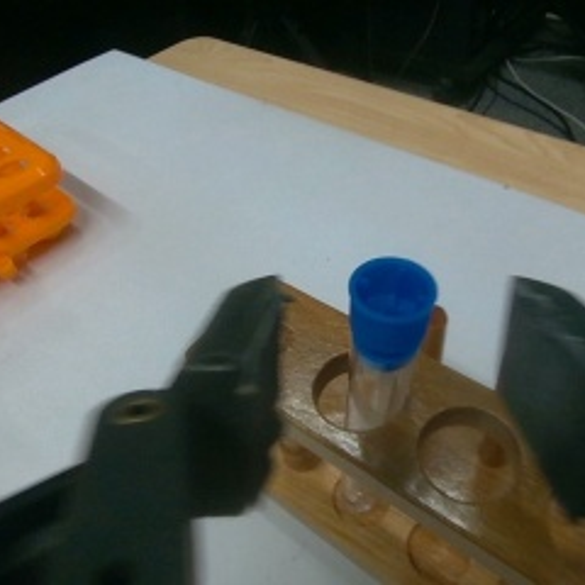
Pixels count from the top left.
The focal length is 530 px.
Looking at the picture, what's the actual width of the blue cap? Roughly is fine. Don't use digits.
Answer: Fifteen millimetres
